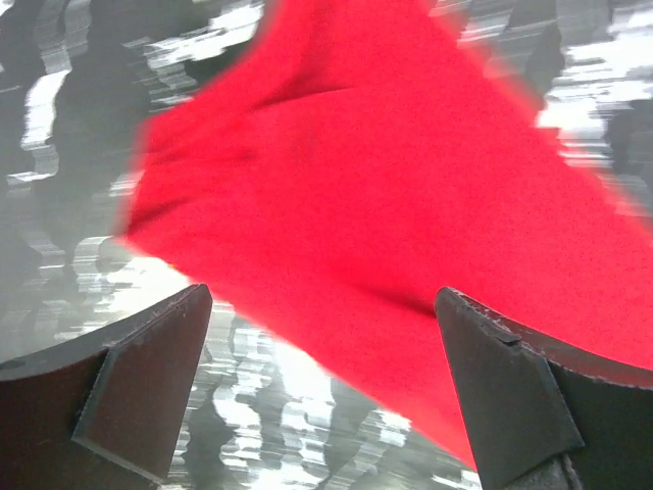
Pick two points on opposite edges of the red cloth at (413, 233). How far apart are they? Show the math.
Actual size ≈ 24.0 cm
Edges: (297, 346), (535, 115)
Size in the image = sqrt((535 - 297)^2 + (346 - 115)^2) = 332 px
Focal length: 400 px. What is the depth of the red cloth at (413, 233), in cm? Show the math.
Depth = focal length * actual size / size in the image = 400 * 24.0 / 332 = 28.9 cm
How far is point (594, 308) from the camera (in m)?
0.32
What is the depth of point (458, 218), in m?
0.28
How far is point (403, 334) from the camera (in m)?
0.30
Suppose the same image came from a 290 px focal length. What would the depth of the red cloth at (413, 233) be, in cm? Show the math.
Depth = focal length * actual size / size in the image = 290 * 24.0 / 332 = 21.0 cm
